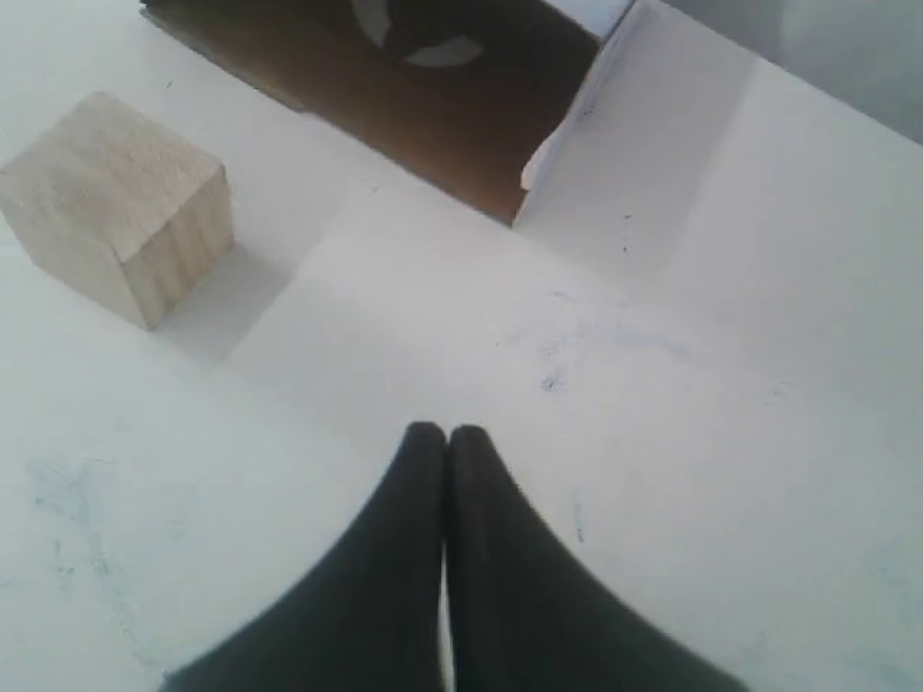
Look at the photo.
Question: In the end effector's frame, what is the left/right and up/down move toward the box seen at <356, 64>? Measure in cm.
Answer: It's 5.6 cm to the left and 6.4 cm up in the gripper's frame.

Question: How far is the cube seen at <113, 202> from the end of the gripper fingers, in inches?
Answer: approx 8.7 in

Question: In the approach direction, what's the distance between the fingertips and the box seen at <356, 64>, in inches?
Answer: The box seen at <356, 64> is 13.7 in ahead.

